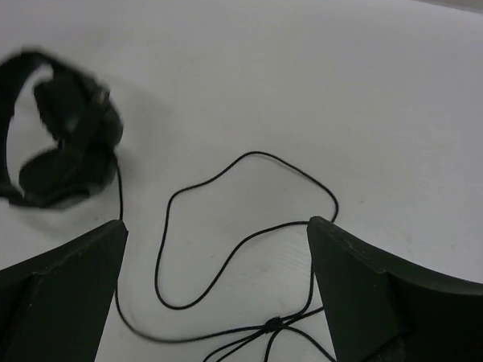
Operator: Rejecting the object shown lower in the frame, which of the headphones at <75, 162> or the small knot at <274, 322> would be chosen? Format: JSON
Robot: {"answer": "the headphones"}
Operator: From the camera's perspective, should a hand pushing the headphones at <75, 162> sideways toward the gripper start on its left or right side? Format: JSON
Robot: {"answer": "left"}
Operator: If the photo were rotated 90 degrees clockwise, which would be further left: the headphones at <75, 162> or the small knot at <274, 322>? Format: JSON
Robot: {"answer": "the small knot"}
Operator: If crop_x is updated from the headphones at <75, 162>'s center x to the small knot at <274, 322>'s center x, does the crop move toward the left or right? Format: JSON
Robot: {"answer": "right"}
